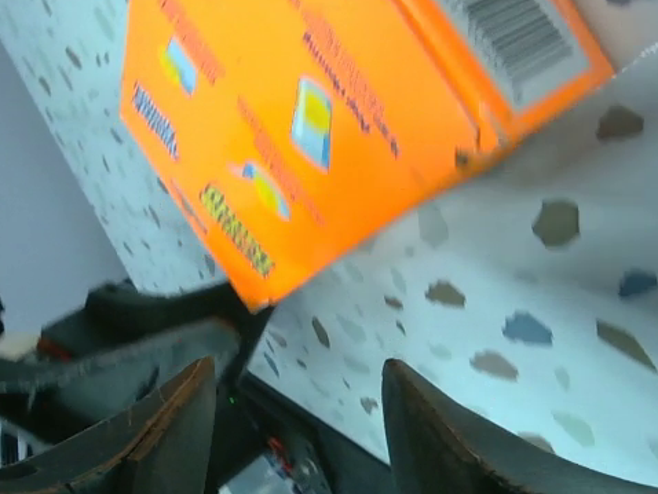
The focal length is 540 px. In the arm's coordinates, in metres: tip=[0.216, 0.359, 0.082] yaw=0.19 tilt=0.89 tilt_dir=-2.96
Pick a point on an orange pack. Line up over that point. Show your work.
Orange pack: at (299, 105)
Spot straight below the gripper: (459, 262)
Offset right in the picture ~ -0.025 m
Offset up in the picture ~ 0.061 m
Picture right, in the arm's axes = (cos(yaw), sin(yaw)) = (cos(0.19), sin(0.19)) = (0.982, 0.189)
Picture up, in the arm's axes = (-sin(yaw), cos(yaw)) = (-0.189, 0.982)
Move = offset right * picture right + offset up * picture up = -0.025 * (0.982, 0.189) + 0.061 * (-0.189, 0.982) = (-0.036, 0.055) m
Goal = tip + move = (0.216, 0.359) + (-0.036, 0.055) = (0.180, 0.414) m
Distance to move = sqrt((-0.036)**2 + 0.055**2) = 0.066 m
Lined up before moving (within 0.02 m)? 0.066 >= 0.02, so no
